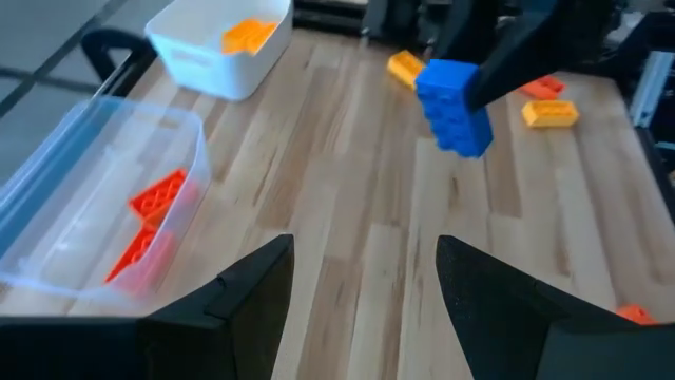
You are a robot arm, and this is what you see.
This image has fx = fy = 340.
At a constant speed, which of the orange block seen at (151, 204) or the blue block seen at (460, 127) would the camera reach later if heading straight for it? The orange block.
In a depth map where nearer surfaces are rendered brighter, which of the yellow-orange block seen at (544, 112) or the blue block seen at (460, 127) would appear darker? The yellow-orange block.
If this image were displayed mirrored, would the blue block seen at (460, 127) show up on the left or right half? Left.
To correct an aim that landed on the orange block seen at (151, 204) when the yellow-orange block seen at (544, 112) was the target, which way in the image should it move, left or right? Right.
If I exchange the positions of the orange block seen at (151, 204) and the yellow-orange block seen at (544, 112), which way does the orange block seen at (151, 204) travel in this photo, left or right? Right.
